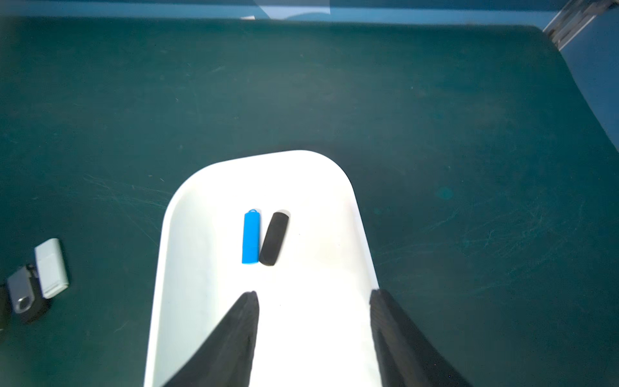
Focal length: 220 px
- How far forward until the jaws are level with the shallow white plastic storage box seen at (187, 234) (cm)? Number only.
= 10.3
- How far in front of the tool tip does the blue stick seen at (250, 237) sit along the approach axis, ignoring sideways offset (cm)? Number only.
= 12.7
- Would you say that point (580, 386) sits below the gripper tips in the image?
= Yes
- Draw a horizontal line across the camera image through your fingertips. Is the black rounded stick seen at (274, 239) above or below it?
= Above
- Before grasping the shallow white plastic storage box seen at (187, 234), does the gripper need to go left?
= Yes
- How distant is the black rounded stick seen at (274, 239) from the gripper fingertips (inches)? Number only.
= 5.9
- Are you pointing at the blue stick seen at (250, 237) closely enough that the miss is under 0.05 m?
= No
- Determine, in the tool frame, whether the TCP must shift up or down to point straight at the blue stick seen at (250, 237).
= down
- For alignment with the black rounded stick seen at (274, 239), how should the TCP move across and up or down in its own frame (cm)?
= 3.9 left, then 6.8 down
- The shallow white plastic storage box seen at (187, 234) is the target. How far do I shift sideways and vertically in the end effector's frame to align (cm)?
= 11.7 left, then 4.3 down
